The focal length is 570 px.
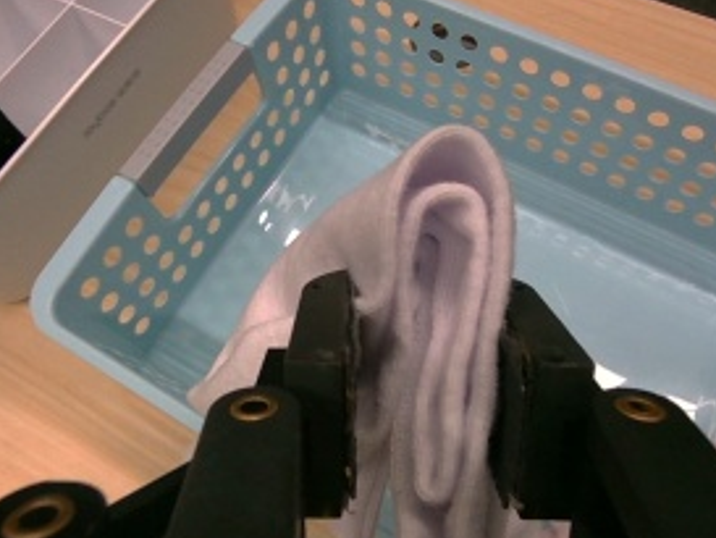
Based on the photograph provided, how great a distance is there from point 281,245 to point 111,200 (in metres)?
0.097

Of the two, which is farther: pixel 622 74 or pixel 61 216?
pixel 61 216

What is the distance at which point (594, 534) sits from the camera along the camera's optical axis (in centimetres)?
6.9

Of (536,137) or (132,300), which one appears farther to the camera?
(536,137)

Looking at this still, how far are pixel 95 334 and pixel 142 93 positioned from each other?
13.2 centimetres

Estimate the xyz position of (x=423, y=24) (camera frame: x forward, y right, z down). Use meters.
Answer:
(0.270, 0.031, -0.115)

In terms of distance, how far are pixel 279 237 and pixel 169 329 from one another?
0.240 ft

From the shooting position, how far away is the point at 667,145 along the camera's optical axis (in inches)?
9.82

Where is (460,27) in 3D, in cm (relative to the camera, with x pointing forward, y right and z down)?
(26.0, 4.6, -10.9)

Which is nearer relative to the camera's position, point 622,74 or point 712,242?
point 622,74

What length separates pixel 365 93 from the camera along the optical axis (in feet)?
1.082

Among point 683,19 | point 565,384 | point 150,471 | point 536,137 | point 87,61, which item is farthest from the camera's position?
point 683,19

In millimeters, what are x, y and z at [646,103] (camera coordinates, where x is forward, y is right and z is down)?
(239, 121, -70)

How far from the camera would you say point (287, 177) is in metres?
0.319

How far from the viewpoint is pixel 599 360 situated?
0.887ft

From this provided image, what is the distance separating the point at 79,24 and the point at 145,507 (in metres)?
0.321

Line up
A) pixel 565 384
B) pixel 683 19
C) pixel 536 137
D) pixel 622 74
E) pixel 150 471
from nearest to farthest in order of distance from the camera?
1. pixel 565 384
2. pixel 622 74
3. pixel 150 471
4. pixel 536 137
5. pixel 683 19

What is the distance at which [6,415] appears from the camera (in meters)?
0.278

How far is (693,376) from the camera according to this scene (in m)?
0.265

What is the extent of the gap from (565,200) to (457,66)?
0.090 meters

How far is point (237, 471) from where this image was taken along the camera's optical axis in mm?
59

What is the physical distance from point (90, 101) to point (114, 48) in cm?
2.6

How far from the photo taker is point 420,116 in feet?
1.056
